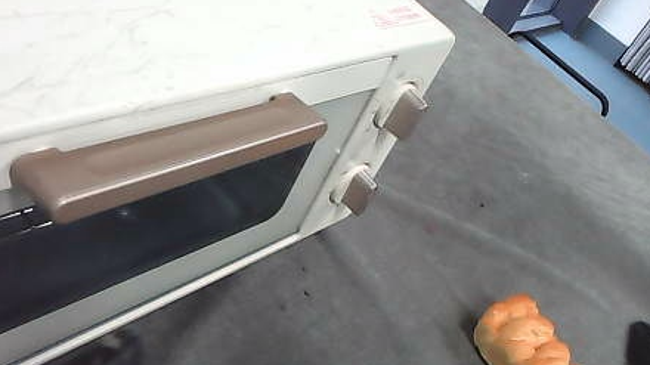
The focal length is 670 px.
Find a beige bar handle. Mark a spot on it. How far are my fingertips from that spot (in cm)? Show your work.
Where the fingertips would meet: at (391, 345), depth ≈ 12.3 cm
Beige bar handle: at (167, 157), depth ≈ 25.8 cm
Ahead = object depth - fingertip depth = 25.8 - 12.3 = 13.5 cm
Right of the fingertips ≈ -8.5 cm
Down from the fingertips ≈ -4.0 cm
Total distance = √(ahead² + right² + down²) = √(13.5² + (-8.5)² + (-4.0)²) = 16.4 cm
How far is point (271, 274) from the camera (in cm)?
49.5
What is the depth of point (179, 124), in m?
0.276
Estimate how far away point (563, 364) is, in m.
0.493
